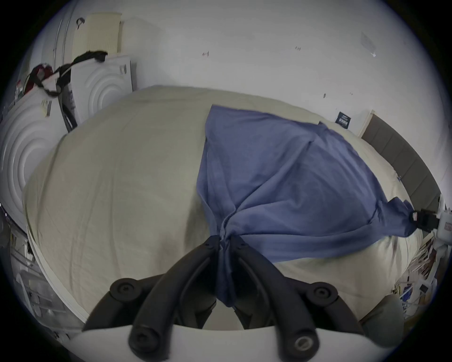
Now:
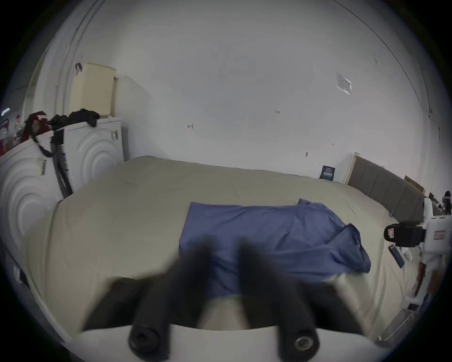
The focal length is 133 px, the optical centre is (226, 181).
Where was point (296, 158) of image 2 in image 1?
[314, 96]
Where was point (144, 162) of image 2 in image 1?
[155, 88]
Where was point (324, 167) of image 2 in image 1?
[340, 113]
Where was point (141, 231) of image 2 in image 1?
[159, 126]
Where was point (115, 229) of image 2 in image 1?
[128, 130]
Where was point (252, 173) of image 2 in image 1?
[269, 100]
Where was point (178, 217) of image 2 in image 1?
[199, 115]
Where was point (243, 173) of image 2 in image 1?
[260, 98]
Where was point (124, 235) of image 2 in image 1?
[139, 131]
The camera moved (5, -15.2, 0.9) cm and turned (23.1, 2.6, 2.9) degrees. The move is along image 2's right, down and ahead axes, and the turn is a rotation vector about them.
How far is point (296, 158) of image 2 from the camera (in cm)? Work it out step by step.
Same point in image 1: (314, 96)
Lens distortion: too large to triangulate
Depth ~ 101.8 cm
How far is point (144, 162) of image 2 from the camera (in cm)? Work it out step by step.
Same point in image 1: (155, 88)
Lens distortion: too large to triangulate
Depth ~ 81.0 cm
